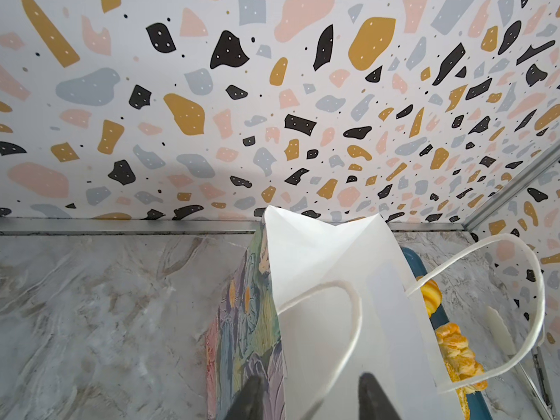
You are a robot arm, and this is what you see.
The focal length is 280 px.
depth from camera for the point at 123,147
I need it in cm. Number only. 40.2
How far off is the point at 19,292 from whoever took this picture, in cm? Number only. 37.3
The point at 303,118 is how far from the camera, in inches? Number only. 17.2
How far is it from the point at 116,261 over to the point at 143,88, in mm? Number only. 227
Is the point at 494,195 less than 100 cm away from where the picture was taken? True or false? true
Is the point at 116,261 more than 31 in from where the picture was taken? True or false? false
